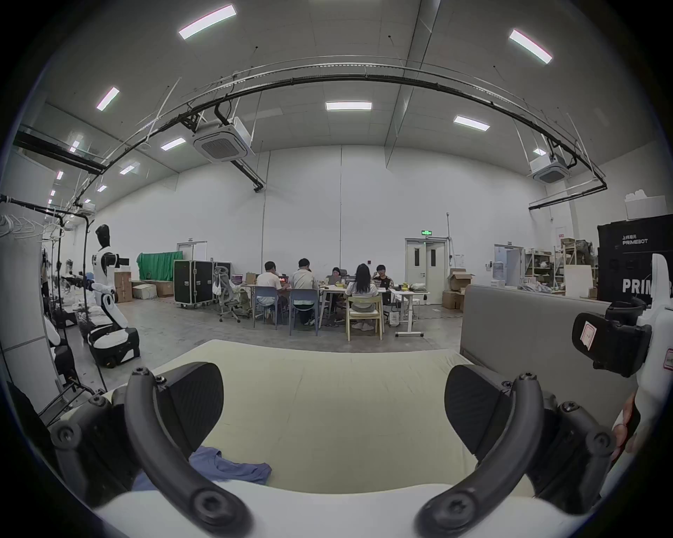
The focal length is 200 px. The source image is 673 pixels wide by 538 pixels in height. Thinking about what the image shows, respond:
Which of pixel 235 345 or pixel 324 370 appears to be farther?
pixel 235 345

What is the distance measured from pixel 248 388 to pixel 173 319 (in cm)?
395.6

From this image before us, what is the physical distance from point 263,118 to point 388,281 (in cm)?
564.5

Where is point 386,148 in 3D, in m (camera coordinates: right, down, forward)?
(1.668, -4.049, 5.699)

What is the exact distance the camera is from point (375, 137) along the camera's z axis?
18.222 ft

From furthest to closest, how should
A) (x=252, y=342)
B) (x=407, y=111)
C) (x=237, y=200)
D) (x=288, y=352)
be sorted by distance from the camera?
(x=237, y=200) → (x=407, y=111) → (x=252, y=342) → (x=288, y=352)

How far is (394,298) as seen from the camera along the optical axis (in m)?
4.63

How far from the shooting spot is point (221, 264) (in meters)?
5.76

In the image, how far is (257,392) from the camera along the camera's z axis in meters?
0.81

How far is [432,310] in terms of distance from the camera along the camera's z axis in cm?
524.3

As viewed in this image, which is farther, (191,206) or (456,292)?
(191,206)

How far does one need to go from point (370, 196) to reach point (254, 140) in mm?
4378

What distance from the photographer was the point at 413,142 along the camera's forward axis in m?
5.58

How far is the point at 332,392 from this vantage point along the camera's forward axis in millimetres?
865

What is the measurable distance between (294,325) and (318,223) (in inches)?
137.59

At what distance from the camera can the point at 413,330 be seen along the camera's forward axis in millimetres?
3439

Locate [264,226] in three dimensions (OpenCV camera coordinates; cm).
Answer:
(-236.2, -142.8, 615.8)

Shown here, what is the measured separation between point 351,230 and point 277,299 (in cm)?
346.0

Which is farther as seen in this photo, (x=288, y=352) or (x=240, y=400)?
(x=288, y=352)

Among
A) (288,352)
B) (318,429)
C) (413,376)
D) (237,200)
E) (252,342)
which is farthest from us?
(237,200)

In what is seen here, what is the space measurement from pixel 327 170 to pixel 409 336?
5.58 metres

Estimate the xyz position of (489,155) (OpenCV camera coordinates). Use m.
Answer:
(5.824, -4.374, 5.265)

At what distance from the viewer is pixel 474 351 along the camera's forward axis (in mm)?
1043
